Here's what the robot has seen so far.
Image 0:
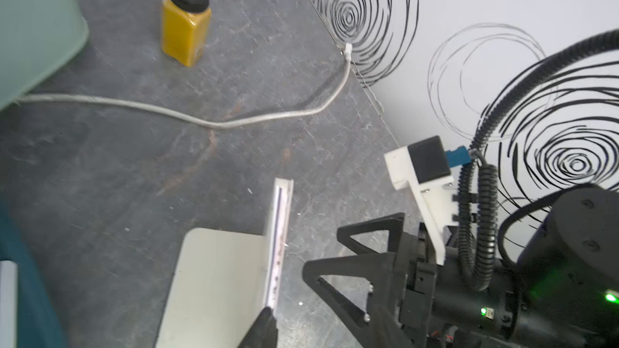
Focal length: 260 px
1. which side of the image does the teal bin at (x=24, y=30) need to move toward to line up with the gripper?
right
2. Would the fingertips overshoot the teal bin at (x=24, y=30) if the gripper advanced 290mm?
yes
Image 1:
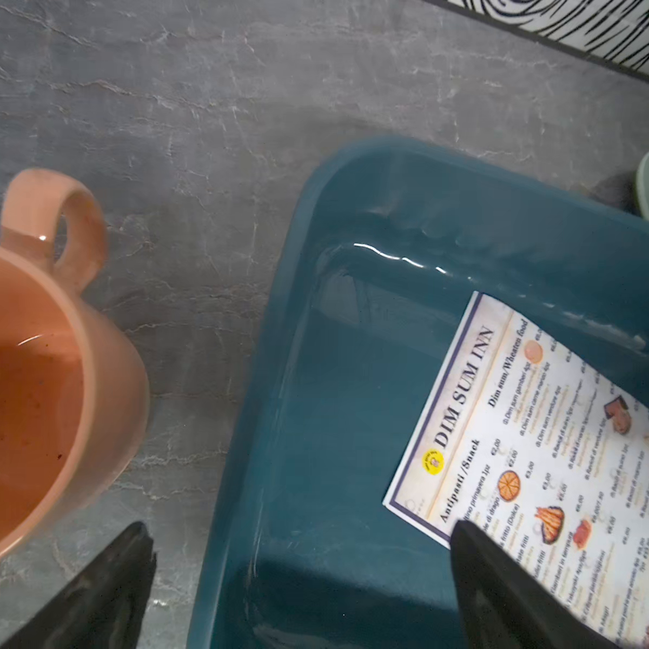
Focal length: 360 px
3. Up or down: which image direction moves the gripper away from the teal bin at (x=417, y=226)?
down
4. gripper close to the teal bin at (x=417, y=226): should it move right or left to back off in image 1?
left
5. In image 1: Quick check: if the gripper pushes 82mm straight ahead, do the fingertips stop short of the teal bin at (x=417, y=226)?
yes
